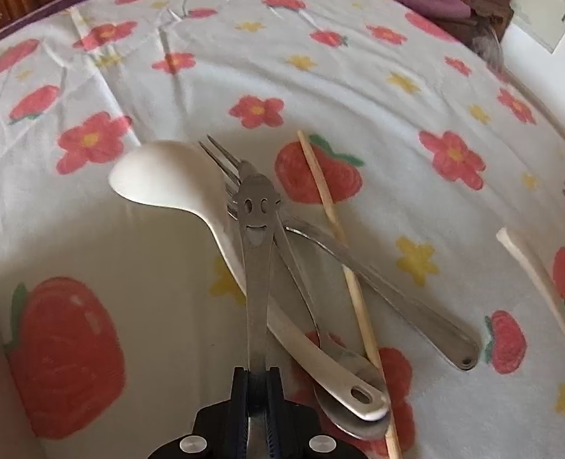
### Find the distance between pixel (322, 167) and the camera. Report lengths in centimetres.
19.2

### Now find how far pixel (40, 344) is from pixel (134, 379). Report lengths in centimetres.
5.3

### In this picture, how far from the camera is pixel (265, 37), in centimetres?
27.2

### Which one is closer up, pixel (134, 379) or pixel (353, 297)?
pixel (134, 379)

